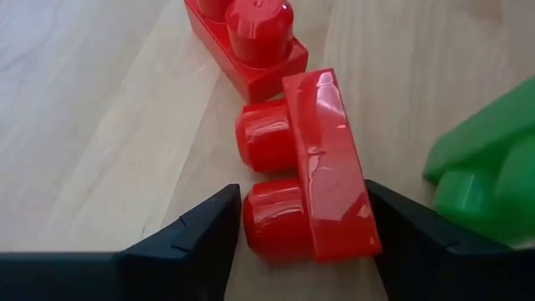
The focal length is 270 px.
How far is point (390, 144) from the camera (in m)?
0.122
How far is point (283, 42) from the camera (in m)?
0.109
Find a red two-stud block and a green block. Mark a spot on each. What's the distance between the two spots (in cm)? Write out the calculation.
Red two-stud block: at (309, 221), depth ≈ 7.6 cm
Green block: at (480, 165), depth ≈ 8.0 cm
Difference in the image plane ≈ 5.4 cm
Depth difference = 8.0 − 7.6 = 0.4 cm
Total distance = √(difference in the image plane² + depth difference²) = √(5.4² + 0.4²) = 5.4 cm
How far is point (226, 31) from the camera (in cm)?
12.3
